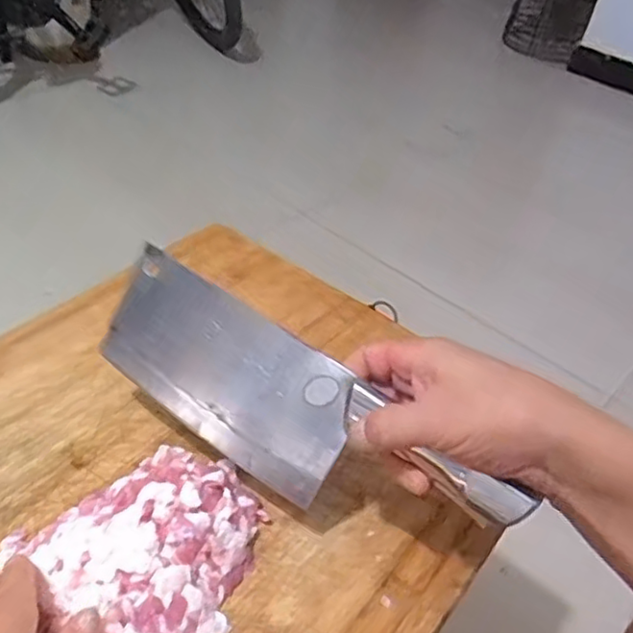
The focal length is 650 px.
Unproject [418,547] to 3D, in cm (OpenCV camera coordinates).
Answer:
(6.6, 15.0, 42.1)

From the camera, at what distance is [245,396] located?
406 mm

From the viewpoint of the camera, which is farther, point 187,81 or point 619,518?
point 187,81

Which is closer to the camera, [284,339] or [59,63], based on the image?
[284,339]

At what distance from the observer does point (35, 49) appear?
2.044 meters

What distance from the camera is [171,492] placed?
0.390 meters

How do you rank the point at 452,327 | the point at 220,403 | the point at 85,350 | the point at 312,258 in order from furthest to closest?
the point at 312,258 > the point at 452,327 > the point at 85,350 > the point at 220,403

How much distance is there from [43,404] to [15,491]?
0.077 metres

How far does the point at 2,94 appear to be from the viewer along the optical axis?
6.637 feet

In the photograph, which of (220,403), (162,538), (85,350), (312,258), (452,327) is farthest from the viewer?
(312,258)

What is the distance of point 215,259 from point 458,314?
0.879 m

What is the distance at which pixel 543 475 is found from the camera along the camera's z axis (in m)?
0.332

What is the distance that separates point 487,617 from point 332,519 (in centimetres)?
52.2

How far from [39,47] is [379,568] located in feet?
6.997

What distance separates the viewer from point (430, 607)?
1.282 feet

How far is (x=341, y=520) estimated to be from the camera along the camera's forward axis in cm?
42.7

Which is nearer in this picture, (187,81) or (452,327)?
(452,327)

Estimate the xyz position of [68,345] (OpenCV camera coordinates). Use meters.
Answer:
(-0.199, 0.023, 0.514)

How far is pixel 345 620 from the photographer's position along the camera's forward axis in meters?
0.378

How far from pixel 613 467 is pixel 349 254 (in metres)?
1.224

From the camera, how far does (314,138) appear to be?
198.9 cm

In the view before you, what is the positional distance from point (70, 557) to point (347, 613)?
0.164m

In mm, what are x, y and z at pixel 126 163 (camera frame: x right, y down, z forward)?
(-507, -406, 1728)
